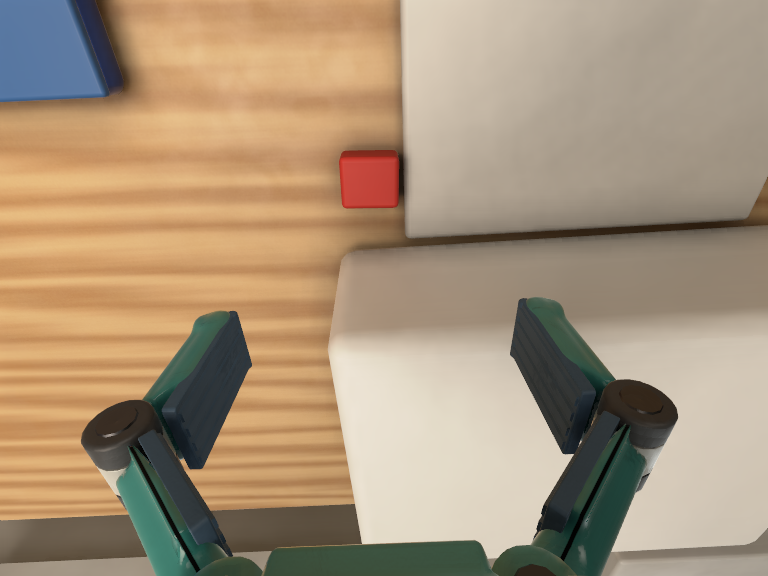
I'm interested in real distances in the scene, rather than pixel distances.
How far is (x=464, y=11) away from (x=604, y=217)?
0.648 feet

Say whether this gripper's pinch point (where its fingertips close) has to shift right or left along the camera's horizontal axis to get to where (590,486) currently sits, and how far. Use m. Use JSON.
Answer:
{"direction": "right", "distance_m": 0.041}

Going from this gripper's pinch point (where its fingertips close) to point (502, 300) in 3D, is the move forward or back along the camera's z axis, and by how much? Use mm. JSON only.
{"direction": "forward", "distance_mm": 119}

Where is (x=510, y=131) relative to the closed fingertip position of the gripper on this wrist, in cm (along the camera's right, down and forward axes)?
(9.7, -13.4, 14.8)

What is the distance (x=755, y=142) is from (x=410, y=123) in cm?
27.0

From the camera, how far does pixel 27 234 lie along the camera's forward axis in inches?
12.98

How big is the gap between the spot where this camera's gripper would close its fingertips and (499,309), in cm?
13.5

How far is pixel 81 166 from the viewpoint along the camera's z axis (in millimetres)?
300

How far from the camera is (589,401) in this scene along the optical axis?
92 mm

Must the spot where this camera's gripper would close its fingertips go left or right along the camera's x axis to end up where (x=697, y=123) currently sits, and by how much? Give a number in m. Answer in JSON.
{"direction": "right", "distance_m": 0.238}

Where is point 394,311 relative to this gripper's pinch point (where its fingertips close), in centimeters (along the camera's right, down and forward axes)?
(0.9, 0.0, 11.5)

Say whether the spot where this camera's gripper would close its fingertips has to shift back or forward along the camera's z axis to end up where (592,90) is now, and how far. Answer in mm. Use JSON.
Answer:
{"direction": "forward", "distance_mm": 134}

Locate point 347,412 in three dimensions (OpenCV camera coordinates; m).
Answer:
(-0.025, 0.085, 0.258)

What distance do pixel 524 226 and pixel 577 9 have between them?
151mm

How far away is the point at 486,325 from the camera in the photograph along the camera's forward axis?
0.234 m

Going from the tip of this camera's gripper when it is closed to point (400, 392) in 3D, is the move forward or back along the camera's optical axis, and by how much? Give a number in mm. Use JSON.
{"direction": "forward", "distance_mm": 111}

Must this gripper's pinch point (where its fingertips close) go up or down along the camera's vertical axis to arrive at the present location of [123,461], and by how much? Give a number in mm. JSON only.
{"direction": "down", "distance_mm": 24}

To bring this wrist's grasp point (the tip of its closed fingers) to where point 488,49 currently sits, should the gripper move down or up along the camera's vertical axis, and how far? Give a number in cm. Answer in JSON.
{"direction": "up", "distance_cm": 17.7}

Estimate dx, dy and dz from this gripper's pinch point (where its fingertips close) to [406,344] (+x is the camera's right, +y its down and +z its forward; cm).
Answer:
(1.6, 1.9, 9.5)

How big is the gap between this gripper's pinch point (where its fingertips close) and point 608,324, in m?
0.169
